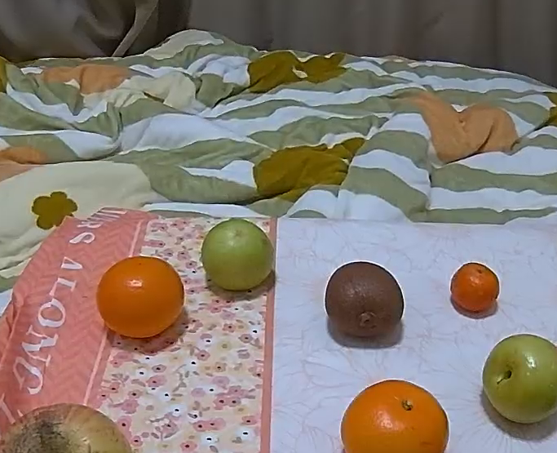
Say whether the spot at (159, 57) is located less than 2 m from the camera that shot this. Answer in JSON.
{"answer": true}
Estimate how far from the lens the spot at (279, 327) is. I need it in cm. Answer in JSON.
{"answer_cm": 41.7}
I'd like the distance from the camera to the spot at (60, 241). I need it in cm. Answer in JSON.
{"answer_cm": 48.9}
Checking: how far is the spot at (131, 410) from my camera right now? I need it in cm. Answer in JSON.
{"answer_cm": 35.2}
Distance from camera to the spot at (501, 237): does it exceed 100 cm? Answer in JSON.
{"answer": false}
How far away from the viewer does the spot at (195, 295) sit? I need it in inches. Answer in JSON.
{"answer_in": 17.5}
